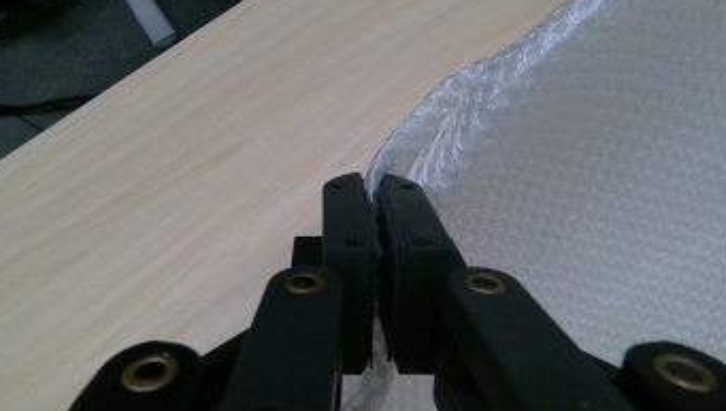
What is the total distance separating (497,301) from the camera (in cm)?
6.8

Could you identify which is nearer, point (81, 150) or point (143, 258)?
point (143, 258)

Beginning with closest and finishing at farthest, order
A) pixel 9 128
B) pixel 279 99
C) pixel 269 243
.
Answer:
1. pixel 269 243
2. pixel 279 99
3. pixel 9 128

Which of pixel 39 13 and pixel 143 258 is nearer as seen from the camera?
pixel 143 258

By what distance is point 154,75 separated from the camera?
1.095ft

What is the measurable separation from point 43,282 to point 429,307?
0.281 m

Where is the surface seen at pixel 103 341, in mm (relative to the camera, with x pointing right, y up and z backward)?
(-146, -76, -249)

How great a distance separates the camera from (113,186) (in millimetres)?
294

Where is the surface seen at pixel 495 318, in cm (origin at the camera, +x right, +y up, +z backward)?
(1.8, -1.6, -6.5)

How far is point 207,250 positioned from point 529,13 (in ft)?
0.836

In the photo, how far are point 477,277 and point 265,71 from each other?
27.9 cm

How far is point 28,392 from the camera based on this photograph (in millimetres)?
241

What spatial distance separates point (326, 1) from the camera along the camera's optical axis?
34.1 cm

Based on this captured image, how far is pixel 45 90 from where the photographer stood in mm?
1368

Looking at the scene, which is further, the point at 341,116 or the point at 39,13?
the point at 39,13

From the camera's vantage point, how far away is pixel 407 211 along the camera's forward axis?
0.306 feet

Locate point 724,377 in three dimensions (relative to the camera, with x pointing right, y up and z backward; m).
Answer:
(0.044, -0.021, -0.059)

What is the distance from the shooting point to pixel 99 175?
0.982 ft

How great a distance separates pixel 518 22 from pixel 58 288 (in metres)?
0.334

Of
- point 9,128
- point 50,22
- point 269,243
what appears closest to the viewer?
point 269,243

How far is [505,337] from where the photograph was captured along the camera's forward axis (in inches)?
2.41

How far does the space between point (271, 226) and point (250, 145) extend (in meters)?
0.060

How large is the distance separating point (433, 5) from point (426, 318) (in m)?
0.292
